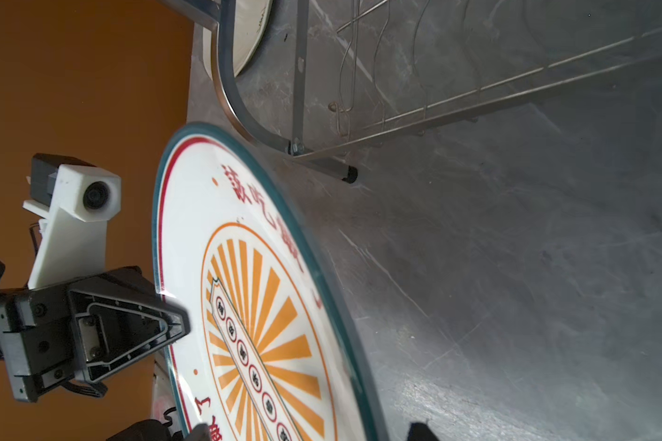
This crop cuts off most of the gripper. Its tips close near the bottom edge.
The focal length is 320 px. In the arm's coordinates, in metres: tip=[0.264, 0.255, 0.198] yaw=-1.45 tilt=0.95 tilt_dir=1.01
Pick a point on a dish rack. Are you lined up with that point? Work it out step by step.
Dish rack: at (466, 71)
Going straight down, the gripper lands at: (333, 427)
Gap right in the picture: about -0.015 m, after correcting for the viewing angle (in raw pixels, the point is right of the landing spot)
Gap up in the picture: about 0.195 m
Picture right, in the arm's axes = (cos(yaw), sin(yaw)) = (cos(-1.45), sin(-1.45)) = (0.121, -0.993)
Picture up, in the arm's axes = (-sin(yaw), cos(yaw)) = (0.993, 0.121)
Move = gap right * picture right + gap up * picture up = -0.015 * (0.121, -0.993) + 0.195 * (0.993, 0.121) = (0.192, 0.038) m
Target = tip + move = (0.264, 0.255) + (0.192, 0.038) = (0.456, 0.293) m
Length of the move = sqrt(0.192^2 + 0.038^2) = 0.196 m
Lined up (within 0.02 m)? 0.196 >= 0.02, so no
